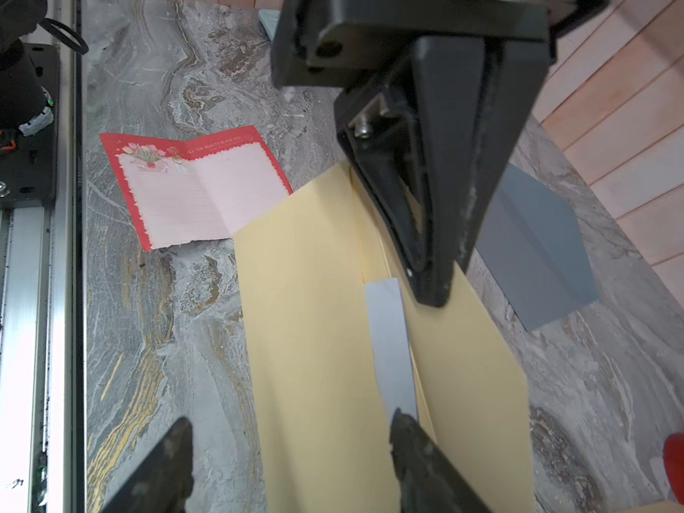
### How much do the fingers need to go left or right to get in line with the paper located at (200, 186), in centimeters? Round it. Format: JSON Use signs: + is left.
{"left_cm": 10}

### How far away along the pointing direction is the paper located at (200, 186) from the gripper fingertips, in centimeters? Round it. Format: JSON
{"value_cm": 27}

